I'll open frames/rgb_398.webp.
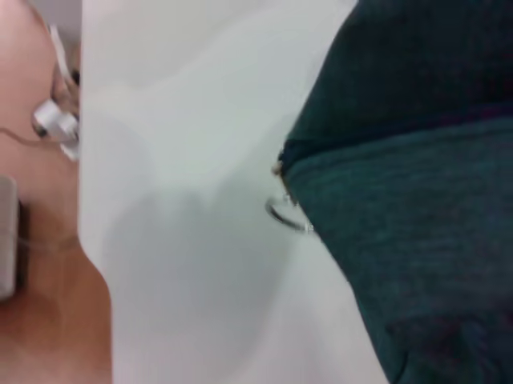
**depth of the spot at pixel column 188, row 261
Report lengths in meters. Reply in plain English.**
That's 0.32 metres.

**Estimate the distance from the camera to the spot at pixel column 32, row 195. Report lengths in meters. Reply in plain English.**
Roughly 1.57 metres.

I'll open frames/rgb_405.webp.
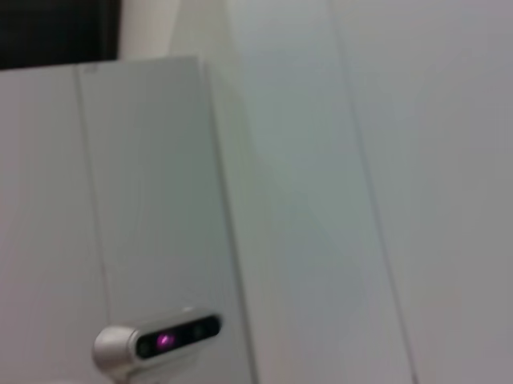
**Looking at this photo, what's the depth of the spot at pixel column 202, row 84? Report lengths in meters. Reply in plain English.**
1.43 metres.

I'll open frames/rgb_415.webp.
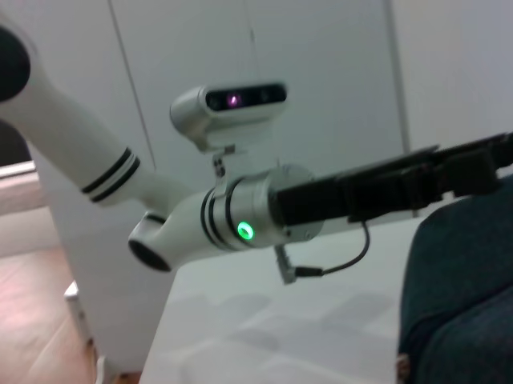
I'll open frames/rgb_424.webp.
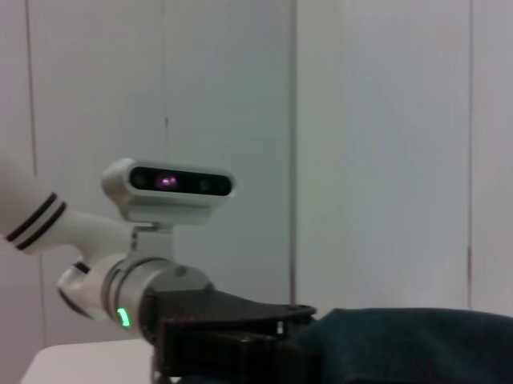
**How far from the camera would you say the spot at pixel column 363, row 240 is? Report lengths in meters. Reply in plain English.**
It's 0.94 metres away.

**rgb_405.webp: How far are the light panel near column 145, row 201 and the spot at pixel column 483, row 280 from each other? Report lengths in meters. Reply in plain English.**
It's about 1.00 metres.

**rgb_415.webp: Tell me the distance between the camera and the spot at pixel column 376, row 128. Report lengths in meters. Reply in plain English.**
The camera is 1.28 metres from the spot at pixel column 376, row 128.

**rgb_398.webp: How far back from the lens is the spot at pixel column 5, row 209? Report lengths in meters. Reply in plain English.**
Depth: 1.43 metres.

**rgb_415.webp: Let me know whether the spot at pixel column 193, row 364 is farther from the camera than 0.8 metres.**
nope

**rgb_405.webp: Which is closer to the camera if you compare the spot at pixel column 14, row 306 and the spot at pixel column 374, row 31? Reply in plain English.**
The spot at pixel column 374, row 31, by the look of it.

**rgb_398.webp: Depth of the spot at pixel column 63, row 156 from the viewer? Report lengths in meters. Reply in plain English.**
The camera is 1.62 metres from the spot at pixel column 63, row 156.

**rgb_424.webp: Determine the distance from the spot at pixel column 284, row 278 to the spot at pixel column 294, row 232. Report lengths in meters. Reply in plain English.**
Around 0.14 metres.

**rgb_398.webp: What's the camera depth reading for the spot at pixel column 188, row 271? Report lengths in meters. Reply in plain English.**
Around 0.31 metres.

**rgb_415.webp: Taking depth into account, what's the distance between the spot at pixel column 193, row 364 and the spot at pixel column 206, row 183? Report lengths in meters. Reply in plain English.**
It comes to 0.89 metres.

